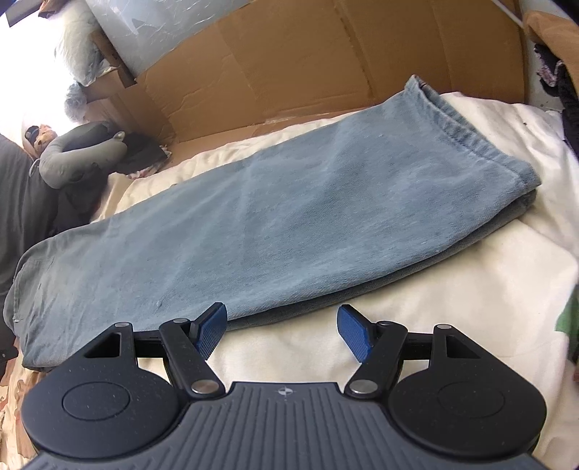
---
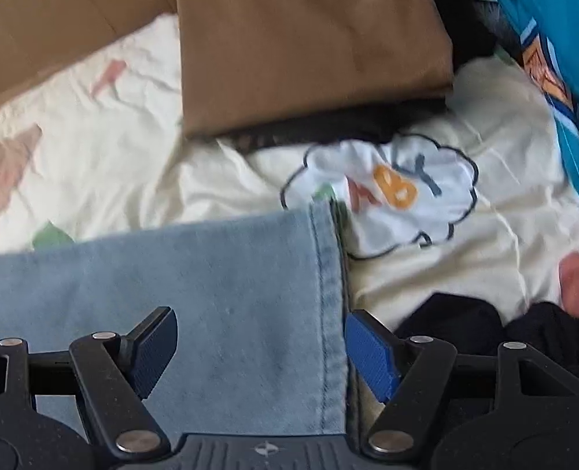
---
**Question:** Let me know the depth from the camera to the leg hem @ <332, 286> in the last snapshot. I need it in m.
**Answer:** Its depth is about 0.312 m.

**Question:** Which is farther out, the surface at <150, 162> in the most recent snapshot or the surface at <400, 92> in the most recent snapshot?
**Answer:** The surface at <150, 162> in the most recent snapshot is the more distant one.

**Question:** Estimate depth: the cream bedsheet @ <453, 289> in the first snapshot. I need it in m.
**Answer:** I'd say 0.144 m.

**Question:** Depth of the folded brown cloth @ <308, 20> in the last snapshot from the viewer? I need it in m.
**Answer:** Approximately 0.371 m.

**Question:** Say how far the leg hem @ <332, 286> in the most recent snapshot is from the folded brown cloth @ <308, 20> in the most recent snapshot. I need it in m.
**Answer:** About 0.247 m, straight-line.

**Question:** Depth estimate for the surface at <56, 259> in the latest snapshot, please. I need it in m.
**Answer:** The camera is 0.410 m from the surface at <56, 259> in the latest snapshot.

